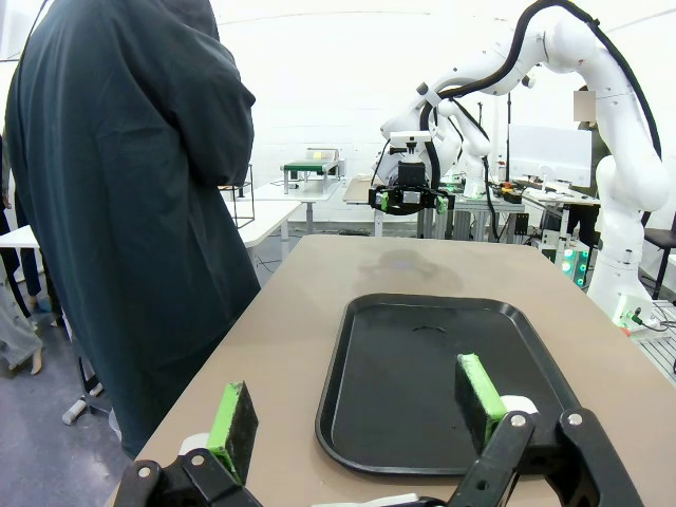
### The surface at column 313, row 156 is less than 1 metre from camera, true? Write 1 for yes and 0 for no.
0

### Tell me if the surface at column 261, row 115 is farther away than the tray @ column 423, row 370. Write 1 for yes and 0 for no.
1

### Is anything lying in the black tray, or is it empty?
It's empty

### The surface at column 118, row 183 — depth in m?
Depth: 0.37 metres.

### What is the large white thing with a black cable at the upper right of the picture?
A robot arm

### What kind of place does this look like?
A robotics lab or workshop

